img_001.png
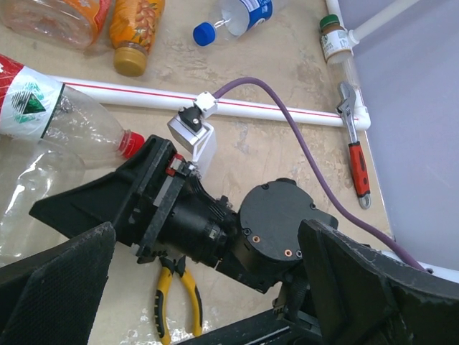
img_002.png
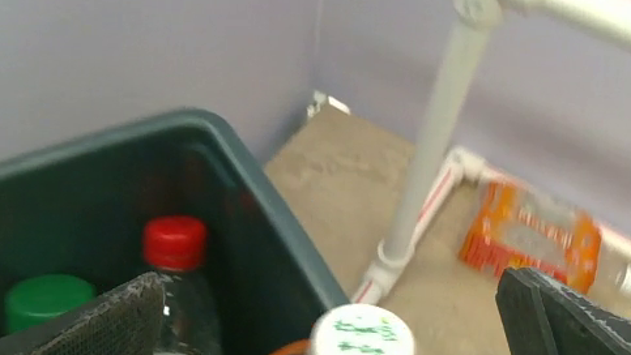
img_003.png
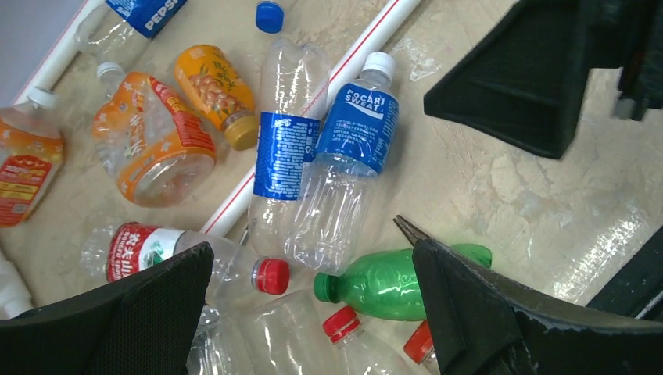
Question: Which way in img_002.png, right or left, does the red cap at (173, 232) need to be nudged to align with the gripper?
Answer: right

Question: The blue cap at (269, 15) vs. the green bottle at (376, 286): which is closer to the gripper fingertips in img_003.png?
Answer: green bottle

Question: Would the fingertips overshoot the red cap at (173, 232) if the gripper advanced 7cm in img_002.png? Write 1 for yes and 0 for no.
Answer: 0

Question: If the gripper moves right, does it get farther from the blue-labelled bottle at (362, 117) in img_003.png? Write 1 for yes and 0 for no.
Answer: 0

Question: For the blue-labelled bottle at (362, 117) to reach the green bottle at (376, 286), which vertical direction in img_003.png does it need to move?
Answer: down

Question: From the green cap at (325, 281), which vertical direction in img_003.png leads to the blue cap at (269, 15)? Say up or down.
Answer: up

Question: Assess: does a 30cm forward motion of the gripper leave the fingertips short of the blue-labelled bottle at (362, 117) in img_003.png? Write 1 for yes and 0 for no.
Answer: 0

